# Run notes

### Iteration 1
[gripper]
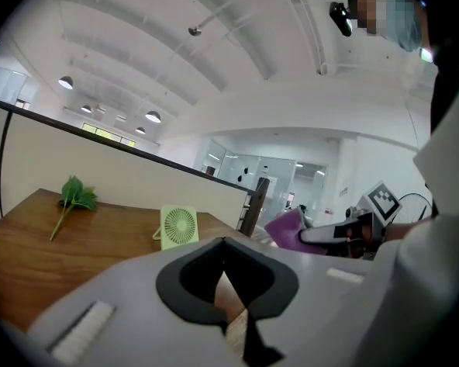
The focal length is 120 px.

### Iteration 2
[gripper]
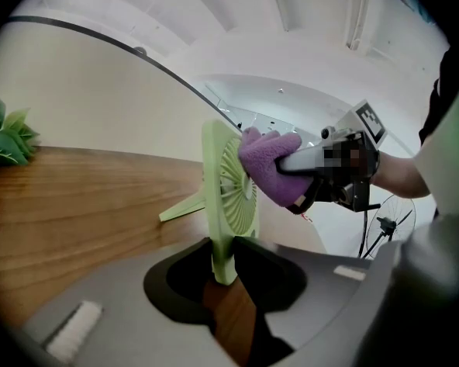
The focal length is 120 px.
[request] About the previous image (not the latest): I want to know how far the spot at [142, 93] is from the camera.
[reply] 2910 mm
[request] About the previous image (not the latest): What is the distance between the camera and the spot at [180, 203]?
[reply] 680 mm
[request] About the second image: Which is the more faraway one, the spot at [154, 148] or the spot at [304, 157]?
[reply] The spot at [154, 148]
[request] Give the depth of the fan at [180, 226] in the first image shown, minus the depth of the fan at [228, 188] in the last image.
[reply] 226 mm
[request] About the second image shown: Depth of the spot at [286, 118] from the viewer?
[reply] 3108 mm
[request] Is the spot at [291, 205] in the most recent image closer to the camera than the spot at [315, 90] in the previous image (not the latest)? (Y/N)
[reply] Y
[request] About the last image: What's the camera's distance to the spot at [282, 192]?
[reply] 147 mm
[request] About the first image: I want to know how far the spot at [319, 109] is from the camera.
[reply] 1414 mm
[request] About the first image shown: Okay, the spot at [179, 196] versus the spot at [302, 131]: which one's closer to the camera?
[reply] The spot at [179, 196]
